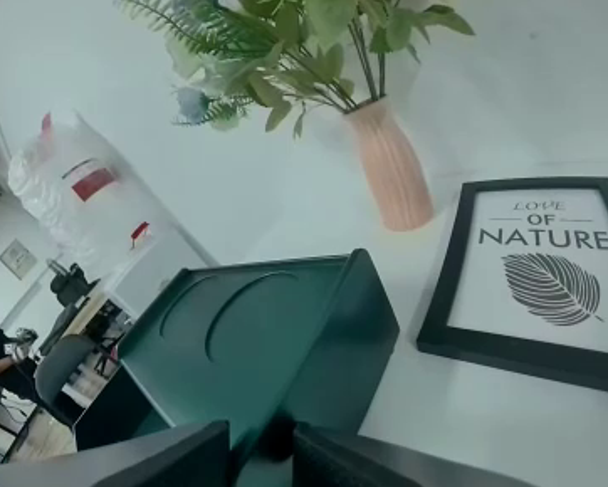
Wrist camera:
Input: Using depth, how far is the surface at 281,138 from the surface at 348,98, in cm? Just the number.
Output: 18.3
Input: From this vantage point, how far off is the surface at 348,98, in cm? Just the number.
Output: 23.2
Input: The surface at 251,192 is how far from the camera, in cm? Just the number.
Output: 51.1
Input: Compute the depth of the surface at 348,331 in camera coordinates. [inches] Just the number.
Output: 4.9
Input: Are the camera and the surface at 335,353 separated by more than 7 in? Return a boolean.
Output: false
